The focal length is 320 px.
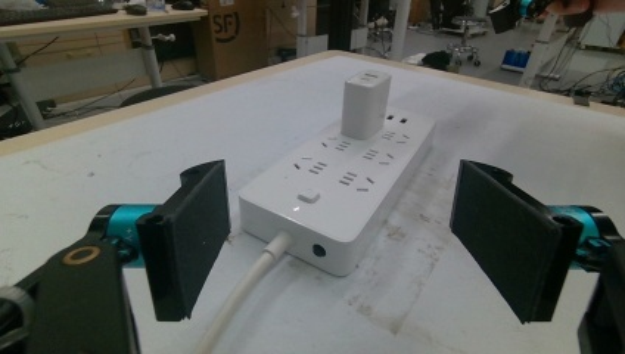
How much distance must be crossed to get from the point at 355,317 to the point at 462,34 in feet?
13.994

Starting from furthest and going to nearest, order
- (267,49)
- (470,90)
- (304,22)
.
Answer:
(267,49) → (304,22) → (470,90)

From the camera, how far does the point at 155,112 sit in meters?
0.395

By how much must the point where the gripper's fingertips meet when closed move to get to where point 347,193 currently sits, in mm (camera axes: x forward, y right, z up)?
(106, 13, -10)

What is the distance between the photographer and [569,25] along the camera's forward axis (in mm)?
333

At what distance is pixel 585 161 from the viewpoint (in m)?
0.326

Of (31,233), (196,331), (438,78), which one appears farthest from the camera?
(438,78)

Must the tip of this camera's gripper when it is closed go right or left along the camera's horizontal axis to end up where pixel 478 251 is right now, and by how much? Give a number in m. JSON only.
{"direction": "right", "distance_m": 0.039}

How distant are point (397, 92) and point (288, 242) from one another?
14.21 inches

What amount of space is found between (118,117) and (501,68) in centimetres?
371.5

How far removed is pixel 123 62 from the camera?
1.650 metres

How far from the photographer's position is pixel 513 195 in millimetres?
80

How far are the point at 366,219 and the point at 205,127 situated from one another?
0.243 m

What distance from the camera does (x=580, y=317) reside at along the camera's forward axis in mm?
177

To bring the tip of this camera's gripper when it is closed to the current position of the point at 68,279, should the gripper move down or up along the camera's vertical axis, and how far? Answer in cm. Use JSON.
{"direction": "down", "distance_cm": 1.7}

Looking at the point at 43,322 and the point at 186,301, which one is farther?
the point at 186,301

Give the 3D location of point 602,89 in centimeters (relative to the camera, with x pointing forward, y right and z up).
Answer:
(276.1, 251.5, 76.2)

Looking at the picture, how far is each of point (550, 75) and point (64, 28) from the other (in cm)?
361.0

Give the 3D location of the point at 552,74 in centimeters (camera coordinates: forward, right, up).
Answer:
(298.1, 224.9, 96.3)

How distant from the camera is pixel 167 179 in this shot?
27.8cm

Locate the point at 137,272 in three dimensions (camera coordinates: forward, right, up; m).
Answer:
(0.195, -0.108, -0.058)

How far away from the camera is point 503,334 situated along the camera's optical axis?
0.168 m

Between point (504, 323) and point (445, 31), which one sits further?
point (445, 31)

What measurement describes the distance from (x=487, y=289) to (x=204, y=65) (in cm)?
277.9

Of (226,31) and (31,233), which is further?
(226,31)

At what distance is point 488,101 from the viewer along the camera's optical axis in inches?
18.43

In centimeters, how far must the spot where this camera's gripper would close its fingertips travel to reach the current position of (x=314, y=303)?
9.8
